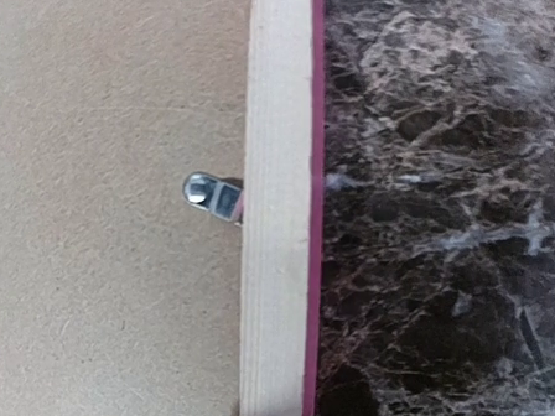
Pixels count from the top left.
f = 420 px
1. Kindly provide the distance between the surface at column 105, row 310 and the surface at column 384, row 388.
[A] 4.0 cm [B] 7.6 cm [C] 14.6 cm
B
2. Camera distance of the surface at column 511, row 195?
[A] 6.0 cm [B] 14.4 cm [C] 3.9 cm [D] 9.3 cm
D
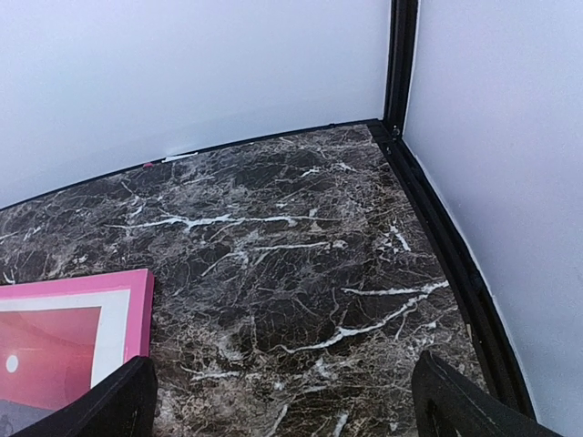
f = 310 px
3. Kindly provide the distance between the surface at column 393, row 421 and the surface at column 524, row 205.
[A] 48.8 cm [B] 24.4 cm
B
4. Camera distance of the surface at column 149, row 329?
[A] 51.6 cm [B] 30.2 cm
B
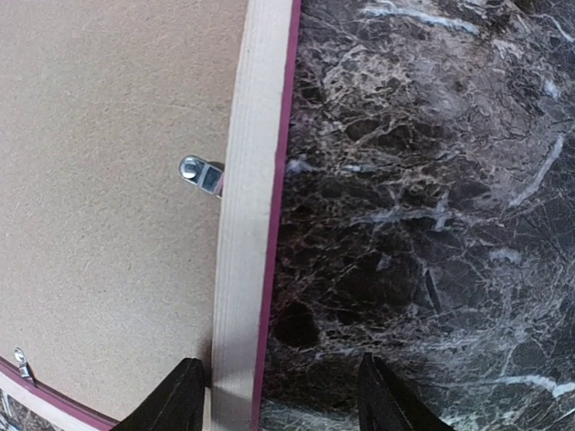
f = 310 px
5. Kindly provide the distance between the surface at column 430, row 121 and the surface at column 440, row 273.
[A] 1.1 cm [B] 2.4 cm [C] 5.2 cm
C
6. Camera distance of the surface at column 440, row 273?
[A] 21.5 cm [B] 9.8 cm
B
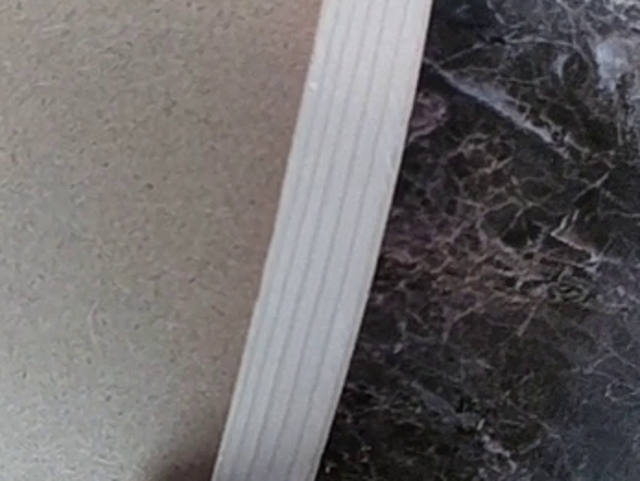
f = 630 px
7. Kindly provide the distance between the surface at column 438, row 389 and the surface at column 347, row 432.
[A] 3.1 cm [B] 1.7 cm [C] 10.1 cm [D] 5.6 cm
B
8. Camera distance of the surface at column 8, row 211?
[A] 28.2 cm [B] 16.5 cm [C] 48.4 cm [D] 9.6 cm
D
